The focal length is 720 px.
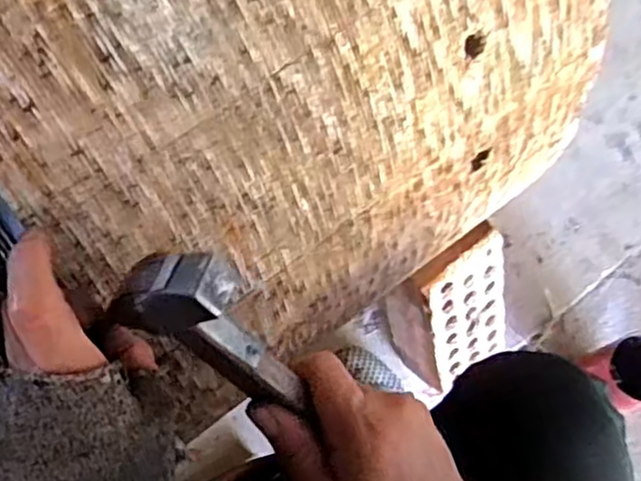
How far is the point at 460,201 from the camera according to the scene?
1.736ft

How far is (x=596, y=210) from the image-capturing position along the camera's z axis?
1.064 m

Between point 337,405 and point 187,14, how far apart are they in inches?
7.81

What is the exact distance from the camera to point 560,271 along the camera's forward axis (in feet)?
3.424

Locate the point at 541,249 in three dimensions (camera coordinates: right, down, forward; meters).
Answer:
(0.305, 0.019, 1.049)

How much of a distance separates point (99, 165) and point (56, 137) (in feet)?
0.077

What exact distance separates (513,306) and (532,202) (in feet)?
0.502

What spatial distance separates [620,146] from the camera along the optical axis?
43.32 inches

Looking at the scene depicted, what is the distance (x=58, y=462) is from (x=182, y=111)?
0.178m

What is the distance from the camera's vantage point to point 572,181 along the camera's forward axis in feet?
3.517

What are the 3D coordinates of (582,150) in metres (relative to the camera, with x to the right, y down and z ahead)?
(0.366, -0.119, 1.085)

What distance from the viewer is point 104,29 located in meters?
0.333

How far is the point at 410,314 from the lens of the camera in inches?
32.60

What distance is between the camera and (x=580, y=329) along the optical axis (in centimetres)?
100.9

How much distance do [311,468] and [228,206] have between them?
0.144m

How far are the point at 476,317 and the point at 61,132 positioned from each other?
618mm

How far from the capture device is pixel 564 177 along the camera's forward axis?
1.067 metres

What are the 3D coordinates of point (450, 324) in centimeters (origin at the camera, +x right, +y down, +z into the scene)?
(14.2, 9.8, 81.4)
